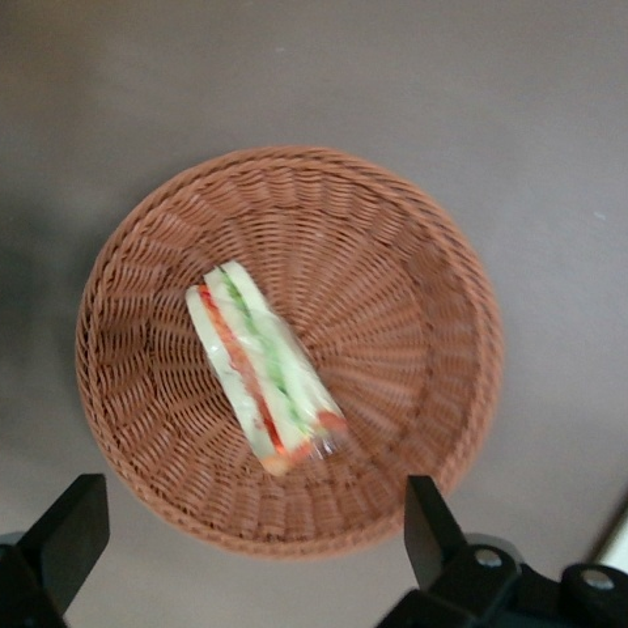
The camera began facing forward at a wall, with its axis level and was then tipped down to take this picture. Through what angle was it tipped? ~81°
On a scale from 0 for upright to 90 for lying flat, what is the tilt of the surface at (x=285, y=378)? ~44°
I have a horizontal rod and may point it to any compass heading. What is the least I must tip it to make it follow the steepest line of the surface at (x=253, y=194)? ~61°
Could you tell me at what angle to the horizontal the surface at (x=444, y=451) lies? ~59°
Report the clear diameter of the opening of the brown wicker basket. ~274 millimeters
